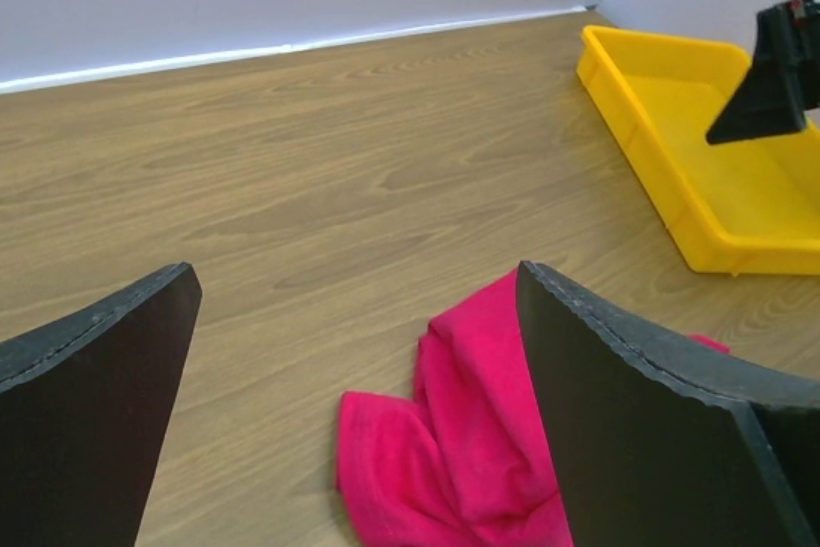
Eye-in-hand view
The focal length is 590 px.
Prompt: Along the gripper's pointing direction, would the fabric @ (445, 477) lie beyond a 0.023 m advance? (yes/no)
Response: No.

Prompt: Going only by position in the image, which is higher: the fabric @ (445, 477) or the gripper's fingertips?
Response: The gripper's fingertips.

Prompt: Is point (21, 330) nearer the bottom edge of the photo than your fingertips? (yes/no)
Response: Yes.

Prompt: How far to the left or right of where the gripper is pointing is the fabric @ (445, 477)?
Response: Right by 4.6 cm.

